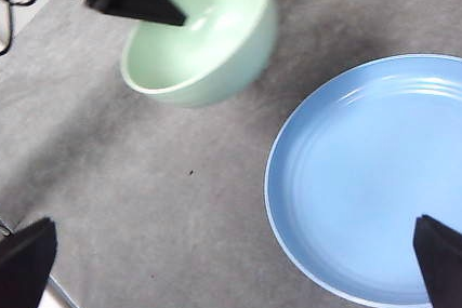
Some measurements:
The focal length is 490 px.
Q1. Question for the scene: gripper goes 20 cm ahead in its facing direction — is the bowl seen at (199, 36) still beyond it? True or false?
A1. True

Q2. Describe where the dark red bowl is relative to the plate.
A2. The bowl is pale green, upper left of the plate.

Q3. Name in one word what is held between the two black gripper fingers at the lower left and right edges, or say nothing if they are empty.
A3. Nothing

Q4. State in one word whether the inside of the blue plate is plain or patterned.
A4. Plain

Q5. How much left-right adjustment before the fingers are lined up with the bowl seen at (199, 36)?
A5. 3.3 cm to the left

